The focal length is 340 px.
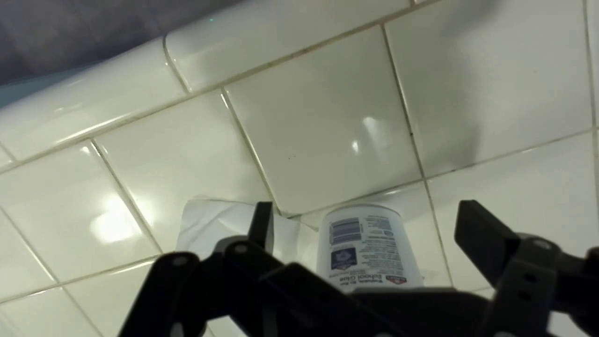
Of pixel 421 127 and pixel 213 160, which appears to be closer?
pixel 421 127

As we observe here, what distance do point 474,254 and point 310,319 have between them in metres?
0.096

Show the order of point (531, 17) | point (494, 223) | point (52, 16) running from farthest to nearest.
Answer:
1. point (52, 16)
2. point (531, 17)
3. point (494, 223)

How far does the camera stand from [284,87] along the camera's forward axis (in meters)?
0.237

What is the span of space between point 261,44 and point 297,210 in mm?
127

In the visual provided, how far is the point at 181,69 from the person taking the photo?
23.8 centimetres

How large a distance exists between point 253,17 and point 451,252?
231 mm

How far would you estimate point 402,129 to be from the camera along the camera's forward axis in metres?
0.241

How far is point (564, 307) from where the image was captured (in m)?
0.115

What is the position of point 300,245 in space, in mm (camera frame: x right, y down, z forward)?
(-1, 62, 286)

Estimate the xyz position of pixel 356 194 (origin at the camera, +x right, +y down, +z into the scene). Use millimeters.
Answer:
(42, 19, 265)

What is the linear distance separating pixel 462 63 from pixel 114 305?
0.365m

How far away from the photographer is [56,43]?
1.250 metres

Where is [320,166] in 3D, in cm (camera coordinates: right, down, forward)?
(1.4, -0.3, 25.8)

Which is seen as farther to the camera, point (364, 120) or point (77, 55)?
point (77, 55)

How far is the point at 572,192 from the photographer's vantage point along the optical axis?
249 millimetres

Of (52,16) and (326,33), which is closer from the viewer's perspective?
(326,33)

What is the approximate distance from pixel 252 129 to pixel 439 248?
17.6 cm

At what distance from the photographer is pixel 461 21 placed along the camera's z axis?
21.1 centimetres

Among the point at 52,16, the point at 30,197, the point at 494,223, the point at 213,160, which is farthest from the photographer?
the point at 52,16

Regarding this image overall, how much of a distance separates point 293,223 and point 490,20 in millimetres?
195

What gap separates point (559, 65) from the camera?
0.708 feet

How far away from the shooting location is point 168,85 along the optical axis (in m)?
0.243
